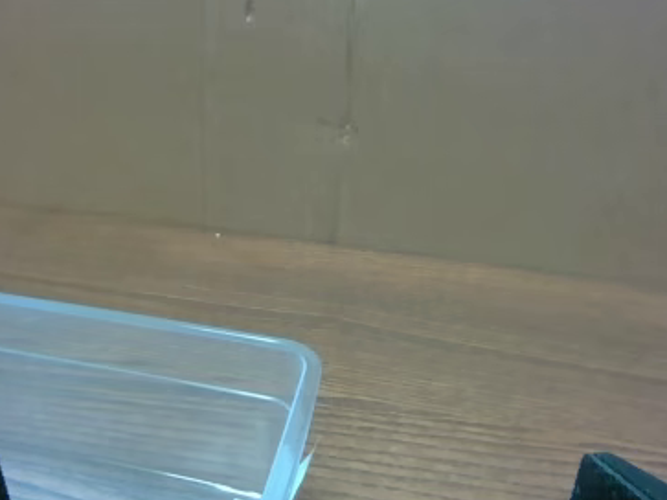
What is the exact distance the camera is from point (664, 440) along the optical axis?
0.40 m

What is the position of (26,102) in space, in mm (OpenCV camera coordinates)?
(-343, -166, 641)

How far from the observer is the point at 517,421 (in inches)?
15.89

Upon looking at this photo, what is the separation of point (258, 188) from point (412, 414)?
32.7 centimetres

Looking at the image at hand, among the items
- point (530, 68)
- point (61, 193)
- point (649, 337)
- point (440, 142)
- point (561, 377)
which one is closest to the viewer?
point (561, 377)

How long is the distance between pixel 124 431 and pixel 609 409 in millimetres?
324

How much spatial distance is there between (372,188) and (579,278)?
0.737 ft

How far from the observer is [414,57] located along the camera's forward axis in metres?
0.57

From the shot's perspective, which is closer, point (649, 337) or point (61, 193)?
point (649, 337)

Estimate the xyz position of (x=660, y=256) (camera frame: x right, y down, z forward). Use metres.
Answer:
(0.315, 0.007, 0.606)

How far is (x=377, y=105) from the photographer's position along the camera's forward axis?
0.59 metres

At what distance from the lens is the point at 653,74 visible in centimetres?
54.5

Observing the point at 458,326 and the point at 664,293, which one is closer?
the point at 458,326

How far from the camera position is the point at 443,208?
62.1 centimetres

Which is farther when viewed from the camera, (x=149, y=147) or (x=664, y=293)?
(x=149, y=147)

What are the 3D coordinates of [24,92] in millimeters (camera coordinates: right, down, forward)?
(-343, -175, 637)

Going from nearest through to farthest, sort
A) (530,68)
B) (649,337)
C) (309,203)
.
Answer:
(649,337)
(530,68)
(309,203)

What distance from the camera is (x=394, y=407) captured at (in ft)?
1.33

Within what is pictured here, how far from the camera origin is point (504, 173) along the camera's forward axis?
597 mm

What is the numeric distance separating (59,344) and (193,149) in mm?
365

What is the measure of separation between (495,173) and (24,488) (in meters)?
0.48

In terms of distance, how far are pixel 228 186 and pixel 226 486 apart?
1.257 feet

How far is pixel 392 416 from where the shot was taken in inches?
15.66
